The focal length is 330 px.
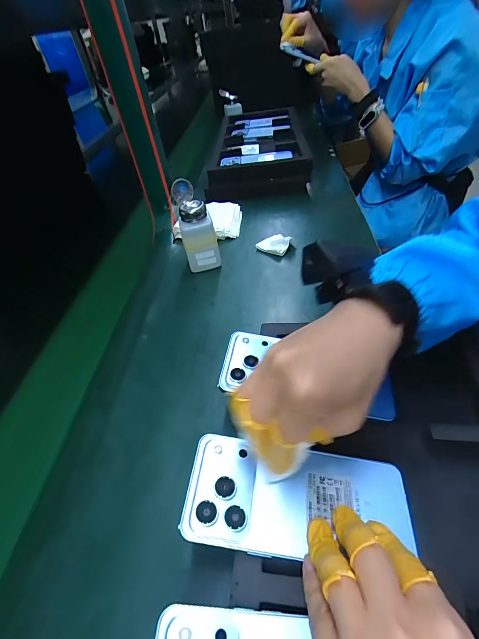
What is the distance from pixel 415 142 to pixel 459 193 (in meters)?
0.264

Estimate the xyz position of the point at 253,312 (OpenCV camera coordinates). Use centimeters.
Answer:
(1.9, -0.9, 45.0)

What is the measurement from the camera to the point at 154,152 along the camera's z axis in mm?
534

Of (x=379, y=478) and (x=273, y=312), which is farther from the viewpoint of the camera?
(x=273, y=312)

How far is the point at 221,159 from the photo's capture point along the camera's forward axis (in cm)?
76.3

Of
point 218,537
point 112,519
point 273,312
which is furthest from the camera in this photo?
point 273,312

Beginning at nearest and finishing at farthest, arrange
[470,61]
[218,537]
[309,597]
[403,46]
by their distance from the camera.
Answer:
[309,597], [218,537], [470,61], [403,46]

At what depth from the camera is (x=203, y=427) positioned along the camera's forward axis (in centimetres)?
33.1

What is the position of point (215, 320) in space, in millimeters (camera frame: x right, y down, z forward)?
(-33, 1, 450)

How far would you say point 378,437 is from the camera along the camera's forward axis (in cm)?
28.8

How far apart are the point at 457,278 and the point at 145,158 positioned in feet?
1.614

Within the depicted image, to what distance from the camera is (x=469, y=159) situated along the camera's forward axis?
2.545 ft

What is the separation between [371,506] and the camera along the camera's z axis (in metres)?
0.246

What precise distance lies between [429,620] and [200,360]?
0.297 m

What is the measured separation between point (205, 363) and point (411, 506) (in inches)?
9.56

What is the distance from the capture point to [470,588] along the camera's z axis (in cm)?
21.2

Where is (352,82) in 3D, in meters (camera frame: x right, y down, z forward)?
(0.244, -0.509, 0.708)

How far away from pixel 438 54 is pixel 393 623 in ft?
2.672

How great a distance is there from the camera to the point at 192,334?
43.3 cm

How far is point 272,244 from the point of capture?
54.6 cm

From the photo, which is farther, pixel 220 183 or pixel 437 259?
pixel 220 183

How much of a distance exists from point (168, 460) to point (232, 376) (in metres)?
0.102

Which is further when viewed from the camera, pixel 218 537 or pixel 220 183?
pixel 220 183
